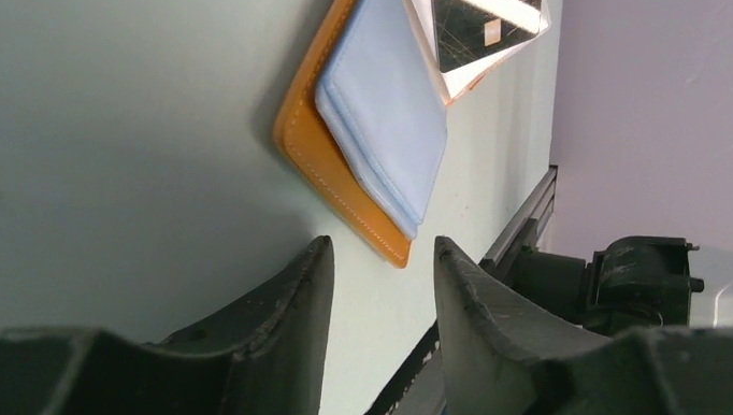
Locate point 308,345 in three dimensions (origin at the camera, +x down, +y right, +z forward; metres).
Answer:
(0.031, -0.013, 0.104)

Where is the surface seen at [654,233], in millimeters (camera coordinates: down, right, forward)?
(39, 423, 659)

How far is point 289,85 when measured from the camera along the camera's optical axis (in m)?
0.129

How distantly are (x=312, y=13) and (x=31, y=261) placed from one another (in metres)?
0.095

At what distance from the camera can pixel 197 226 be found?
0.355ft

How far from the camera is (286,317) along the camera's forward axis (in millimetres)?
86

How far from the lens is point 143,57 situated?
0.296ft

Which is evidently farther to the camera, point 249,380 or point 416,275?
point 416,275

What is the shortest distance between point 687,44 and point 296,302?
684 mm

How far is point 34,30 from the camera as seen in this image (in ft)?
0.243

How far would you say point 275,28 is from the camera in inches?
4.79

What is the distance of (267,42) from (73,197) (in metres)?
0.060

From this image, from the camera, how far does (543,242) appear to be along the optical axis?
0.631 meters

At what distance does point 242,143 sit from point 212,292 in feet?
0.123

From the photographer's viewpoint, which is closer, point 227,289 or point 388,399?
point 227,289

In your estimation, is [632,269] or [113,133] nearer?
[113,133]

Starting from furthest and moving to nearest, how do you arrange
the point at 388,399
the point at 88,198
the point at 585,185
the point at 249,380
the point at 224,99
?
the point at 585,185 > the point at 388,399 > the point at 224,99 > the point at 88,198 > the point at 249,380

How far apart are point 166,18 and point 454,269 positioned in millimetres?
84

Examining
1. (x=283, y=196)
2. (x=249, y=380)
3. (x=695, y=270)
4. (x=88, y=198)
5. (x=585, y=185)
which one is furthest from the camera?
(x=585, y=185)

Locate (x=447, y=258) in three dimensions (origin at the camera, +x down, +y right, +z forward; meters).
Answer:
(0.014, 0.022, 0.123)

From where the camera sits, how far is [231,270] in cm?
12.0

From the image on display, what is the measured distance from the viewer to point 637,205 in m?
0.659

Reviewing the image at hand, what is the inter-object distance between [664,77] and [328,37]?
2.085 feet
